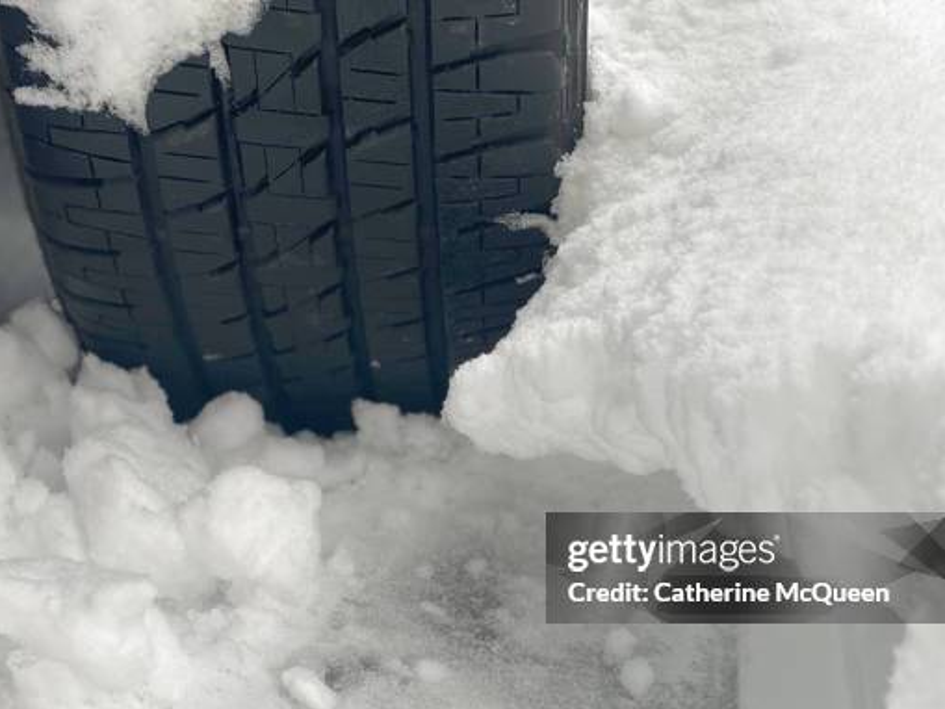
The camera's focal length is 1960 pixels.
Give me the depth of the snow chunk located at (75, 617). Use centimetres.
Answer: ~69.9cm
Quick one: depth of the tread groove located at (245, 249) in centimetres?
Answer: ~77.0cm
